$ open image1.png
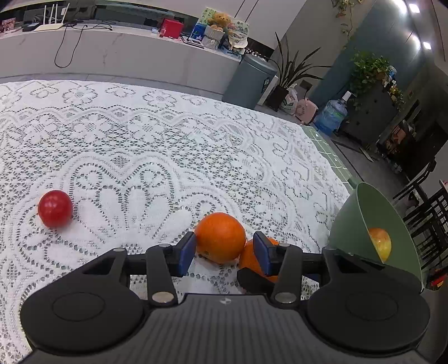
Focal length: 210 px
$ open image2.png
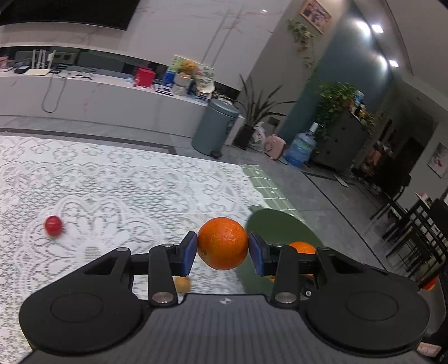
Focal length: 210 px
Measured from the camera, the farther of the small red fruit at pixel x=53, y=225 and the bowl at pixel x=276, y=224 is the bowl.
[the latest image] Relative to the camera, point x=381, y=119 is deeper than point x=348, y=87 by 46.1 inches.
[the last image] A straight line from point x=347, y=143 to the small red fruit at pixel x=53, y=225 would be 132.5 inches long.
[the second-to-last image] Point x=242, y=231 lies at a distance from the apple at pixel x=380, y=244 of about 9.4 inches.
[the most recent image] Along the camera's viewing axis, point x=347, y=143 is 107.9 inches out.
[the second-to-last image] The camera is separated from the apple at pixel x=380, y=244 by 9.5 inches.
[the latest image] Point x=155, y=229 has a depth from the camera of 13.6 inches.
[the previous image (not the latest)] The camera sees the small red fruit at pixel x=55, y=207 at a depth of 4.8 inches.
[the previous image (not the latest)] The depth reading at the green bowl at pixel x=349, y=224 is 8.3 inches.
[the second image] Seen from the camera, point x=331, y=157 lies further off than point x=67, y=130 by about 67.8 inches.
